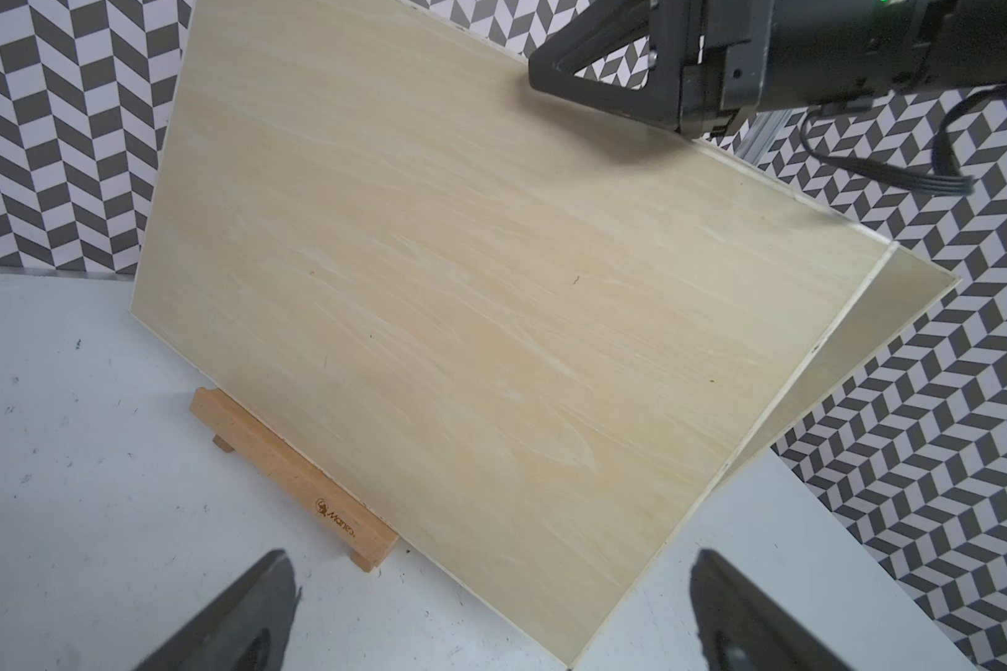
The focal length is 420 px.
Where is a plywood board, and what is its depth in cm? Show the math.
Location: (499, 292)
Opposite edges: (189, 43), (732, 457)
Size in the image = √((732 − 189)² + (457 − 43)²) = 683 px
Actual size ≈ 40.6 cm
Distance = focal length × actual size ÷ size in the image = 420 × 40.6 ÷ 683 = 25.0 cm
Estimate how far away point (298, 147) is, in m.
0.27
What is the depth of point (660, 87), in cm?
17.5
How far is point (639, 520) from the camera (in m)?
0.22
